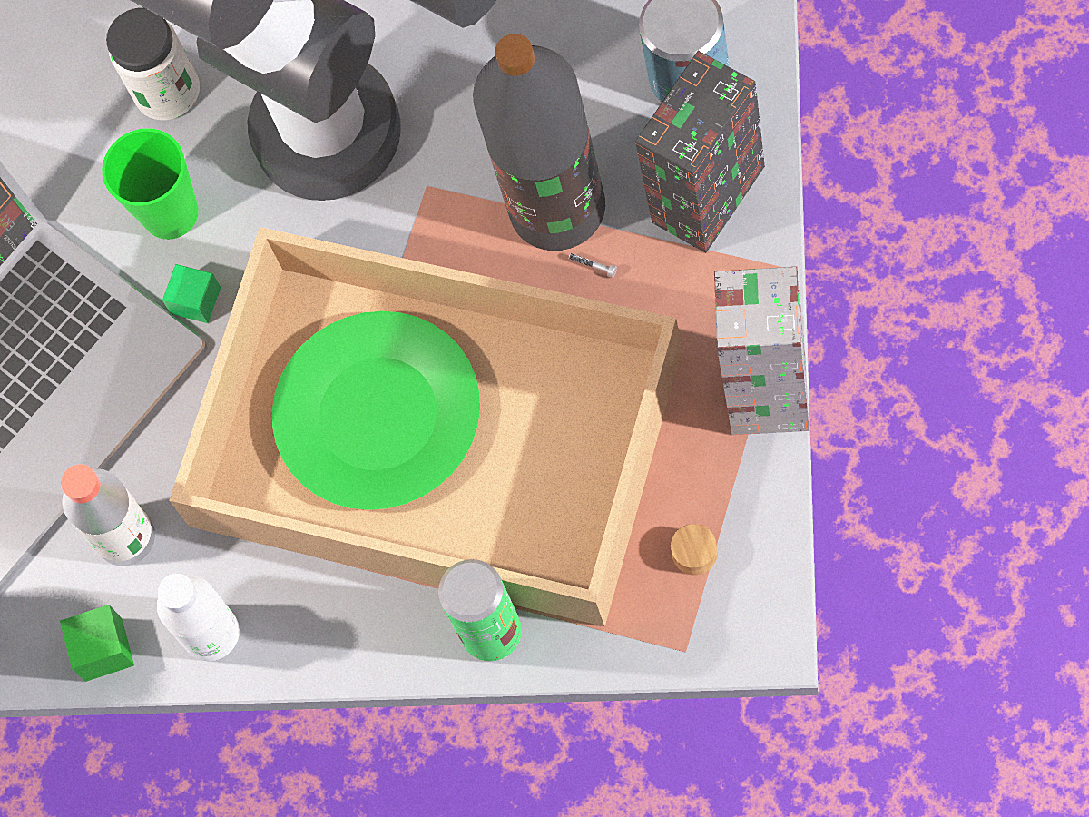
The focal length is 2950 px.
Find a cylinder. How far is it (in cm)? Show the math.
Position in the image: (693, 549)
Edge pixels: (688, 524), (700, 574)
Apparent size = √((700 - 688)² + (574 - 524)²) = 51 px
True size ≈ 4.4 cm
Distance from the camera = focal length · true size / apparent size = 2950 · 4.4 / 51 = 254.5 cm
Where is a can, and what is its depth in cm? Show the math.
Position in the image: (480, 610)
Edge pixels: (452, 624), (508, 596)
Apparent size = √((508 - 452)² + (624 - 596)²) = 63 px
True size ≈ 5.1 cm
Distance from the camera = focal length · true size / apparent size = 2950 · 5.1 / 63 = 238.8 cm
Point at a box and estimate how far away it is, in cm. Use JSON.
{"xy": [701, 151], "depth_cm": 246.5}
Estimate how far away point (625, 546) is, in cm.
253.3
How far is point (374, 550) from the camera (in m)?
2.49
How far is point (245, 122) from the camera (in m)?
2.72
